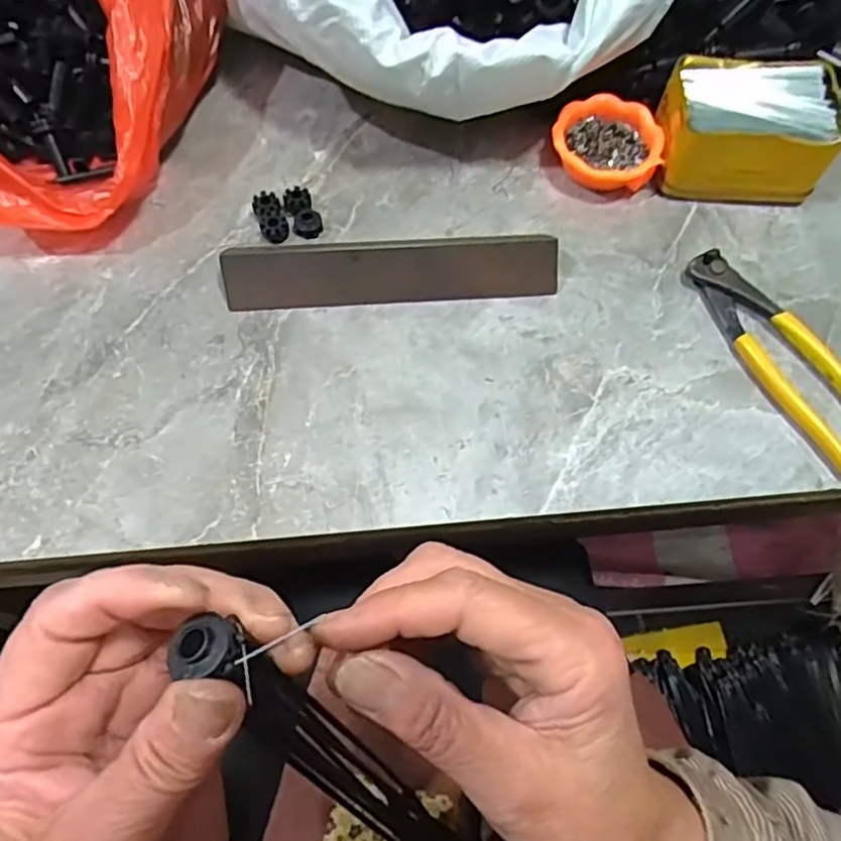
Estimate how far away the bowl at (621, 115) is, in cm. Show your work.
Opposite edges: (552, 143), (664, 143)
Physical size ~ 8.1 cm
Size in pixels = 664 - 552 = 112 px
Focal length ~ 660 px
Depth = focal length * physical size / size in pixels = 660 * 8.1 / 112 = 47.7 cm
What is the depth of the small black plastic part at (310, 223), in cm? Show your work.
Opposite edges: (308, 208), (308, 239)
Physical size ~ 2.2 cm
Size in pixels = 239 - 208 = 31 px
Depth = focal length * physical size / size in pixels = 660 * 2.2 / 31 = 46.8 cm
